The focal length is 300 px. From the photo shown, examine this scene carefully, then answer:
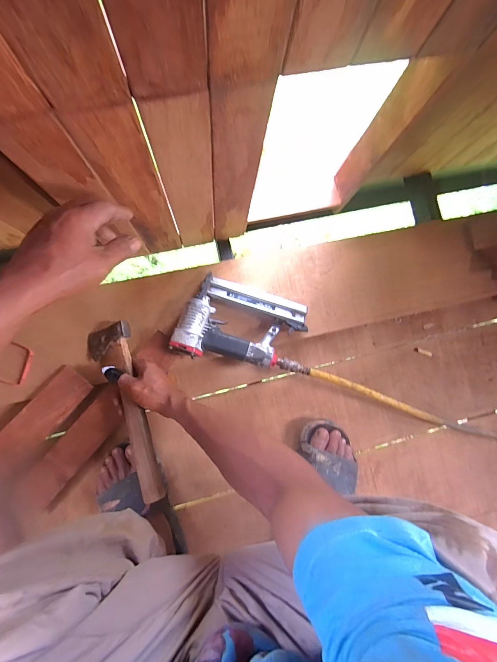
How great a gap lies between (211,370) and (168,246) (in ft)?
0.873

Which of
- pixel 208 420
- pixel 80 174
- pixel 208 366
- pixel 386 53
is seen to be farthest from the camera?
pixel 208 366

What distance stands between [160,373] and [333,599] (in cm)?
40.4

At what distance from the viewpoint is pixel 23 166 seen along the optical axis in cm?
30.9

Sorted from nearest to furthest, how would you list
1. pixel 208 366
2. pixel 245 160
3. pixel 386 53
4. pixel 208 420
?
1. pixel 386 53
2. pixel 245 160
3. pixel 208 420
4. pixel 208 366

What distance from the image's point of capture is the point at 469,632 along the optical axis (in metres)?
0.160

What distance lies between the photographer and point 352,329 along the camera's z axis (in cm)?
64.6

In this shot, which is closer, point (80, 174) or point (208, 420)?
point (80, 174)

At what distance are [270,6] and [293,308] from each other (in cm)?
42.9

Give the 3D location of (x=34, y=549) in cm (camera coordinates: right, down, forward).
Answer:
(-21.8, 22.2, 30.7)

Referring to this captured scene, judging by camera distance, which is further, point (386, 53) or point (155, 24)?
point (386, 53)

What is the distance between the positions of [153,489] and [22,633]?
28.3 cm

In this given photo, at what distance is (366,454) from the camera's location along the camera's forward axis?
62.4cm

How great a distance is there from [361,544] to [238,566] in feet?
0.866

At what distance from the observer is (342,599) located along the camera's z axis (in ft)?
0.682

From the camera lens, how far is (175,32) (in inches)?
8.50

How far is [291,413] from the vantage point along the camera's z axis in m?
0.619

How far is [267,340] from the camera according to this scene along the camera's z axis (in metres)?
0.576

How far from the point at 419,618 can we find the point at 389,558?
0.053m

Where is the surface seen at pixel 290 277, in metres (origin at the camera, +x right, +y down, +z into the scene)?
(0.088, -0.111, 0.626)

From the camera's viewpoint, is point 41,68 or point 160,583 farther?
point 160,583

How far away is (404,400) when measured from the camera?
2.117 ft

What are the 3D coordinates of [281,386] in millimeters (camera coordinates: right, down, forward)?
(68, 114, 625)
